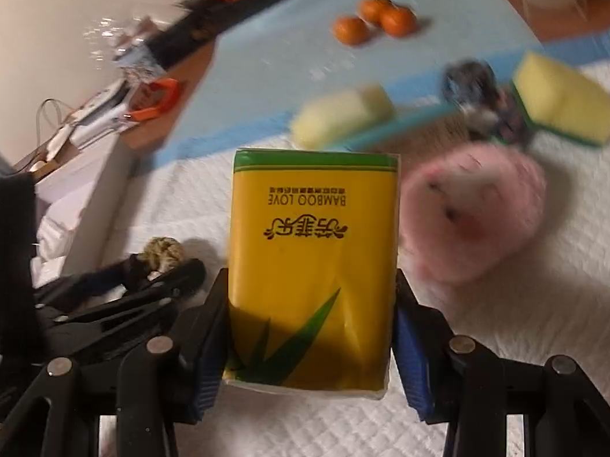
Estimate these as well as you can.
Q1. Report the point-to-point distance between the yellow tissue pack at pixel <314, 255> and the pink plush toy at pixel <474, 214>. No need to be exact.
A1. approx. 8 centimetres

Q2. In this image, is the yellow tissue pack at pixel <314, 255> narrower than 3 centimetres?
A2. no

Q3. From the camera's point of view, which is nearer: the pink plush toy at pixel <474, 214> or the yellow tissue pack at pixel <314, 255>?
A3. the yellow tissue pack

